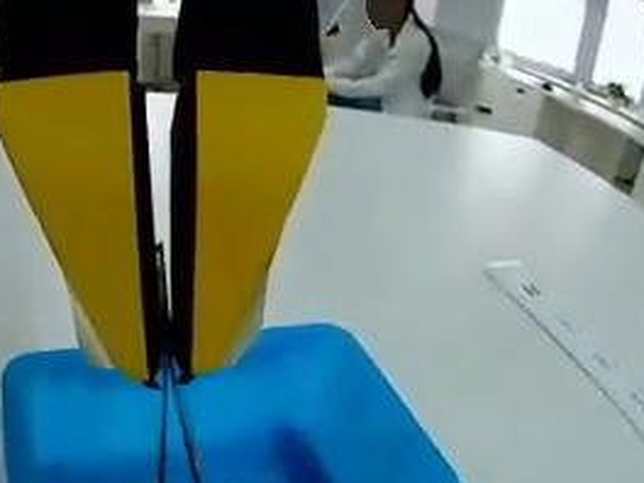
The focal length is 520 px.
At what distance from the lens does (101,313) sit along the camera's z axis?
7.0 centimetres

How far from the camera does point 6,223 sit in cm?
29.3

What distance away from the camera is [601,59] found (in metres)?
5.25

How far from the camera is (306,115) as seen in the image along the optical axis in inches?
3.10

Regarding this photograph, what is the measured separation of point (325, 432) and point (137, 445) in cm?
7.1

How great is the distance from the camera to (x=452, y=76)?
93.85 inches

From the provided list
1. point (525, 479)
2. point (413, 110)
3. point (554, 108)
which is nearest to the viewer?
point (525, 479)

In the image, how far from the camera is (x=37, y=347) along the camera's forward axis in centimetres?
20.8

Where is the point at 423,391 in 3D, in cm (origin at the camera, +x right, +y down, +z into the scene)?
(5.4, 7.4, 25.2)

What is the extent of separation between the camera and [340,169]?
523 mm

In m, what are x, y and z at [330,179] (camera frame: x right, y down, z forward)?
(0.009, -0.059, 0.490)

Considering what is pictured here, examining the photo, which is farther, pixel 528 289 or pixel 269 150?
pixel 528 289

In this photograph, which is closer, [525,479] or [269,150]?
[269,150]

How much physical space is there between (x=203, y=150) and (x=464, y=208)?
466 mm

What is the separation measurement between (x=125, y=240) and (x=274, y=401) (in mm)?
138

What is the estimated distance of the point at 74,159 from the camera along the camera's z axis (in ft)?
0.22

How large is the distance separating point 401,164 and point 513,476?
426 millimetres

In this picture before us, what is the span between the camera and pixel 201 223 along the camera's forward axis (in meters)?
0.07

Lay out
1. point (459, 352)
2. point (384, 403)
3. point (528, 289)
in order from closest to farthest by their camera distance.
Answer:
point (384, 403), point (459, 352), point (528, 289)

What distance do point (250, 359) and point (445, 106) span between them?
2.36 metres

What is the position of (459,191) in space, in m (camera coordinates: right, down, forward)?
(0.154, -0.055, 0.558)

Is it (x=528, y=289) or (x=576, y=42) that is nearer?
(x=528, y=289)
